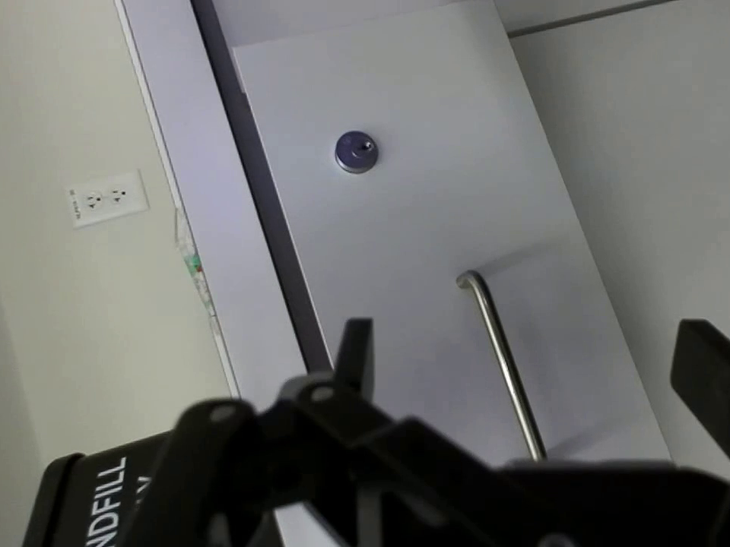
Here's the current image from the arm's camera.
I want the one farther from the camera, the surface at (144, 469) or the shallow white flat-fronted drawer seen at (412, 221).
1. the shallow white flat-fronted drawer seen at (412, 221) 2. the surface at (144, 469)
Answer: 2
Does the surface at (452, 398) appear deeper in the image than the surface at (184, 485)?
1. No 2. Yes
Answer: 2
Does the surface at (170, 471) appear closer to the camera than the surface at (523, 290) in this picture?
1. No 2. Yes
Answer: 2
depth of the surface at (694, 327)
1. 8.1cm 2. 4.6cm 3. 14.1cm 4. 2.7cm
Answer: 3
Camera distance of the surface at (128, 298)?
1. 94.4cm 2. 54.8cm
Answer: 1
